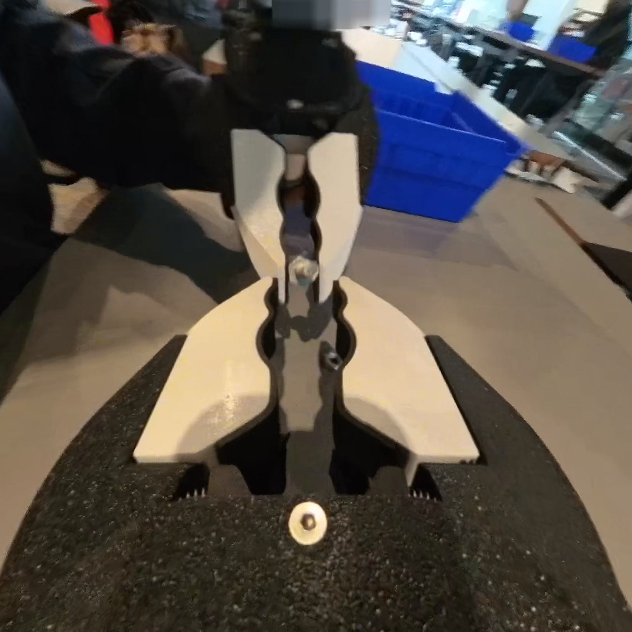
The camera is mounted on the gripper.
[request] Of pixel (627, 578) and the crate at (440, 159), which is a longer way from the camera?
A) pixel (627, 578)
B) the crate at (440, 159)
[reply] B)
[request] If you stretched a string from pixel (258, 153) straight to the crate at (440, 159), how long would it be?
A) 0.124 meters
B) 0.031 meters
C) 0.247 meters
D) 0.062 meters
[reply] C)
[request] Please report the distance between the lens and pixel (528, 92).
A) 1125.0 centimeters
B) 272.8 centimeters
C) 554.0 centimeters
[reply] B)
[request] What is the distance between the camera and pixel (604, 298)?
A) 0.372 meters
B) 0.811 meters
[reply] A)
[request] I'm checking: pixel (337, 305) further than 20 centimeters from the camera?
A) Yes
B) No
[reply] B)
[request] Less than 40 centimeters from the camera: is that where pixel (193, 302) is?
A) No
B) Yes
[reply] B)
